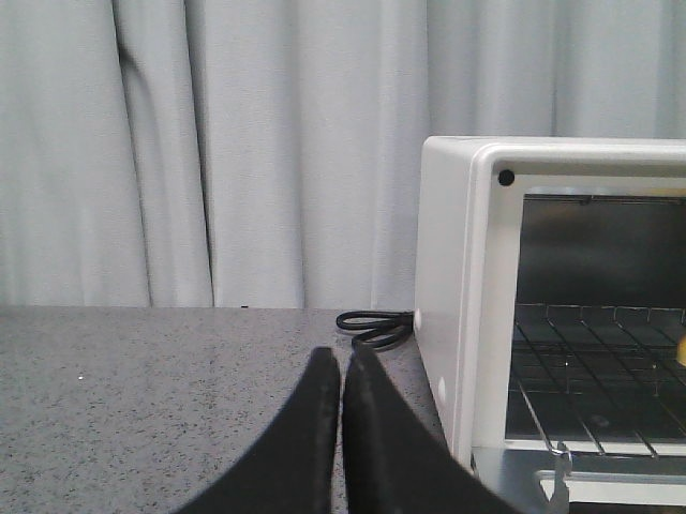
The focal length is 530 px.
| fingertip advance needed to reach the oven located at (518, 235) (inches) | 5.8 |
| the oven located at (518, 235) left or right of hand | right |
